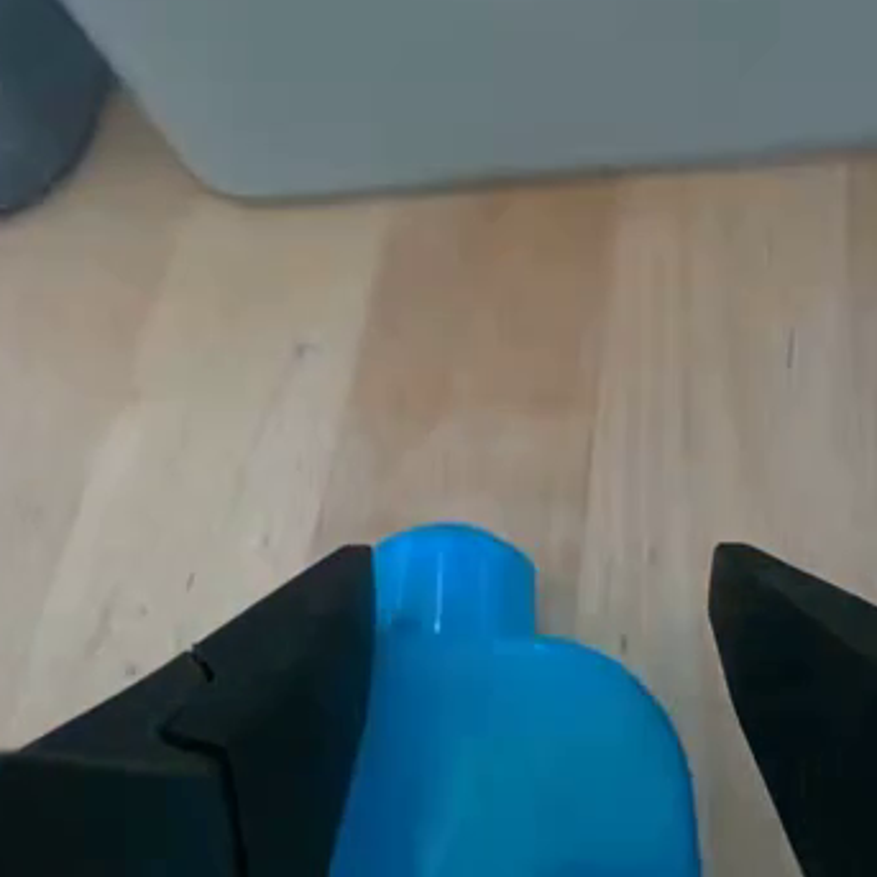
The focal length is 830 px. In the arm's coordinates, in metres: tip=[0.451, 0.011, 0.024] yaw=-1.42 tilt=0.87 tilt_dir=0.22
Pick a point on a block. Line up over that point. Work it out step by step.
Block: at (504, 712)
Where the gripper would land: (535, 593)
Error right in the picture ≈ -0.005 m
Error up in the picture ≈ -0.018 m
Picture right, in the arm's axes = (cos(yaw), sin(yaw)) = (cos(-1.42), sin(-1.42)) = (0.150, -0.989)
Picture up, in the arm's axes = (-sin(yaw), cos(yaw)) = (0.989, 0.150)
Move = error right × picture right + error up × picture up = -0.005 × (0.150, -0.989) + (-0.018) × (0.989, 0.150) = (-0.019, 0.002) m
New position = tip + move = (0.451, 0.011) + (-0.019, 0.002) = (0.432, 0.013) m
Length of the move = √((-0.019)² + 0.002²) = 0.019 m
Already lined up (within 0.02 m)? 0.019 < 0.02, so yes
